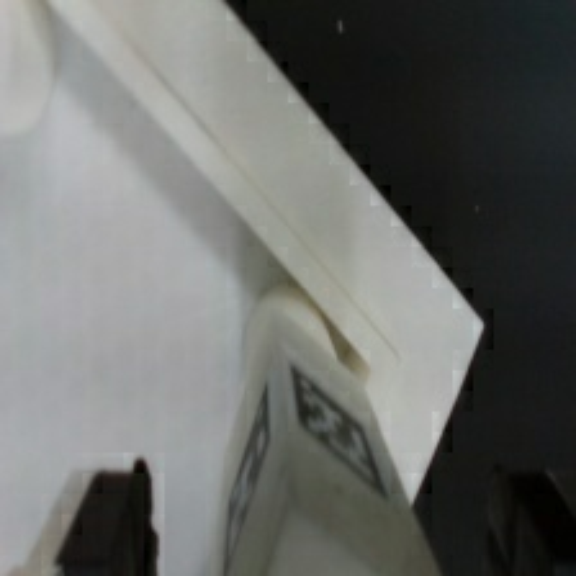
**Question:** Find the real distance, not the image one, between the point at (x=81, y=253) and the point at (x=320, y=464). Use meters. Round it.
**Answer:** I'd say 0.11 meters.

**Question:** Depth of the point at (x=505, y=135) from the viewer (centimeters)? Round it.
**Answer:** The camera is 15 centimeters from the point at (x=505, y=135).

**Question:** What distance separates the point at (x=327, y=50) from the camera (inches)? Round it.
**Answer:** Estimated at 6 inches.

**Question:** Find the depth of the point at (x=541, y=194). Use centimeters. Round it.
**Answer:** I'd say 16 centimeters.

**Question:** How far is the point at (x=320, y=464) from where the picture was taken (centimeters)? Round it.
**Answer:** Approximately 7 centimeters.

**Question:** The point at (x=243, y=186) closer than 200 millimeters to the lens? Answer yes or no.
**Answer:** yes

